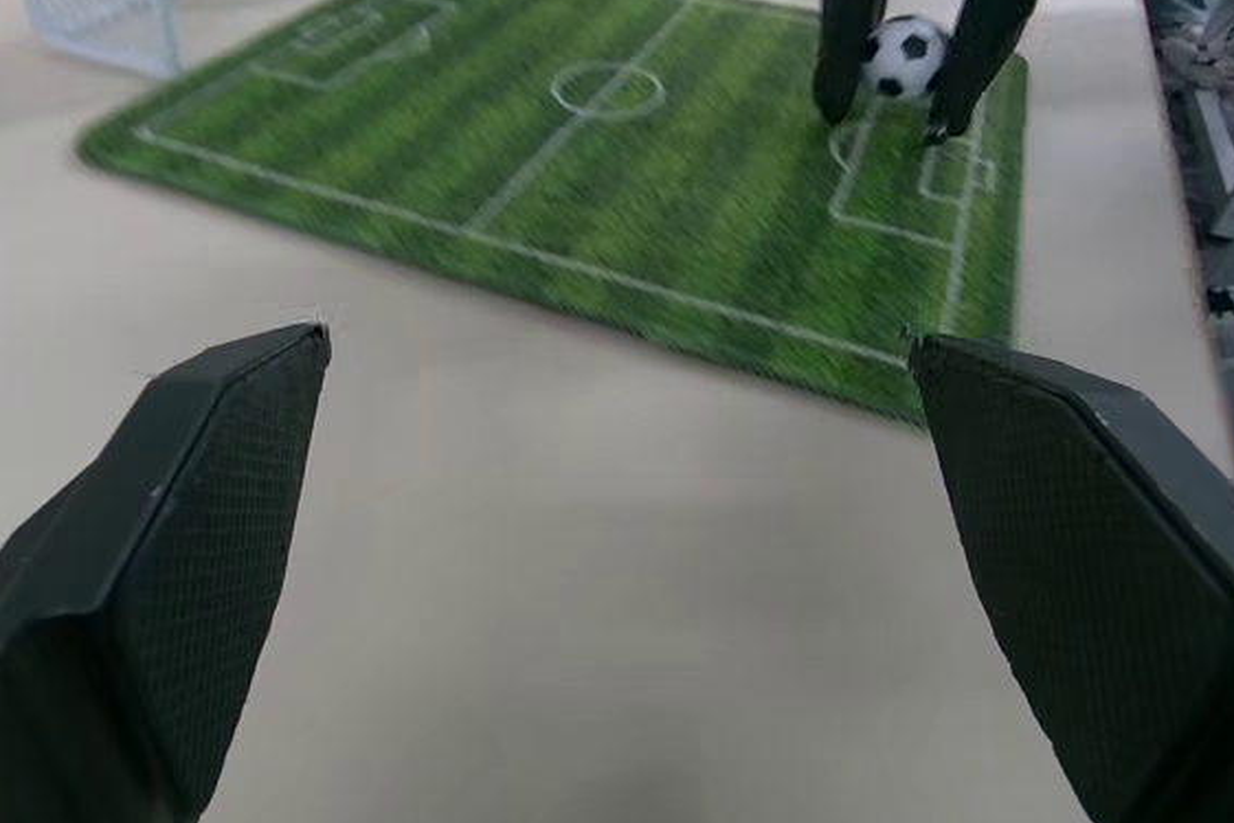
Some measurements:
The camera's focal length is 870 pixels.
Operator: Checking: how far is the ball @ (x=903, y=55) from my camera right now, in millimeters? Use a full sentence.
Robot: In camera coordinates, the ball @ (x=903, y=55) has a depth of 235 mm.
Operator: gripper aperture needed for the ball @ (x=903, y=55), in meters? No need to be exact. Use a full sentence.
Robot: The ball @ (x=903, y=55) is roughly 0.02 m across.
